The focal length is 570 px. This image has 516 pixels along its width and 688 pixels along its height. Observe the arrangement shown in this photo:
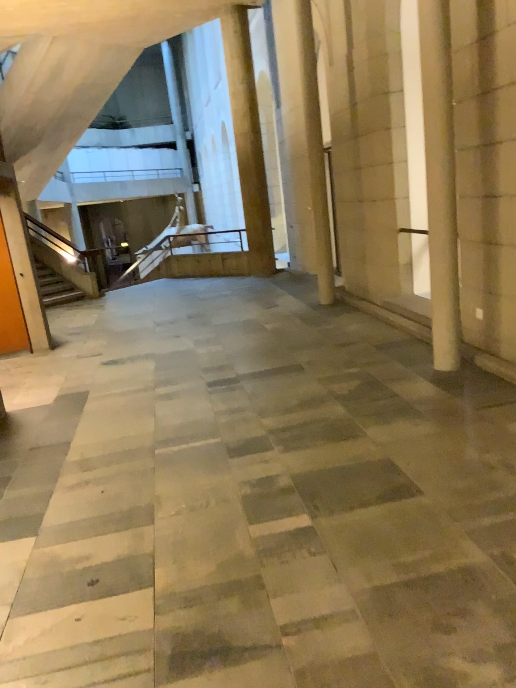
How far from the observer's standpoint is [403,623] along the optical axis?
6.74 feet

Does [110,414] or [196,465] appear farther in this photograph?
[110,414]

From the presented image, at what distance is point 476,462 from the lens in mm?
3135

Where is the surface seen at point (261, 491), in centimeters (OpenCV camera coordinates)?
(2, 85, 311)

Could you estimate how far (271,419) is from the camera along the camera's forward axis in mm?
4105

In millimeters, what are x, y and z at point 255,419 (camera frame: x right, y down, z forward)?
(-11, 601, 4141)

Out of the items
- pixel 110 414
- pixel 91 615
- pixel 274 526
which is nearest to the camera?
pixel 91 615

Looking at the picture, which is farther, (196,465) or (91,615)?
(196,465)

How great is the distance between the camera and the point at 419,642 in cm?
196

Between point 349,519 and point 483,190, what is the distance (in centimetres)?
313

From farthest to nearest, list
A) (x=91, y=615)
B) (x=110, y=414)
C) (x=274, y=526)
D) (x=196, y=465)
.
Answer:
1. (x=110, y=414)
2. (x=196, y=465)
3. (x=274, y=526)
4. (x=91, y=615)

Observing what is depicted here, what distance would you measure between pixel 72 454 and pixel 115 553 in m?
1.38

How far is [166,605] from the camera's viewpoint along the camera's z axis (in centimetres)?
230

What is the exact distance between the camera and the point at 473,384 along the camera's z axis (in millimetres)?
4355

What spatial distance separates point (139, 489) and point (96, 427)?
3.90ft

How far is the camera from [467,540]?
97.3 inches

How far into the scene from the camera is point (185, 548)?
2.66 metres

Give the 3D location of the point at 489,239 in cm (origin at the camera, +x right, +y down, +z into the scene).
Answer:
(192, -80, 471)

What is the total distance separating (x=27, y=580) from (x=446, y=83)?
13.3ft

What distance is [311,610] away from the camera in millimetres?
2178

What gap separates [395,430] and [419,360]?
1.47m

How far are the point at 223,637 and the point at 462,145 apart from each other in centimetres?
397
